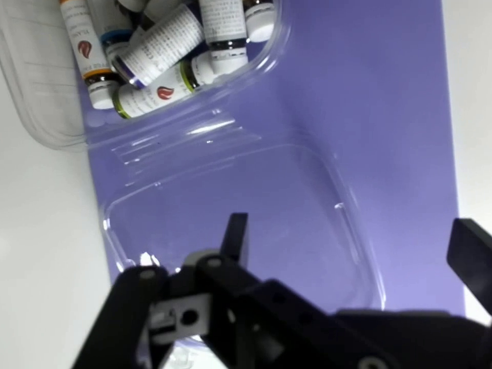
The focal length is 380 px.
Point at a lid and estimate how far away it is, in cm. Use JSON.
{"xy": [102, 90], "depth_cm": 25.9}
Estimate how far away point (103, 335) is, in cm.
8.5
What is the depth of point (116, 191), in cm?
29.8
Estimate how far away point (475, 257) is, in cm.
14.0
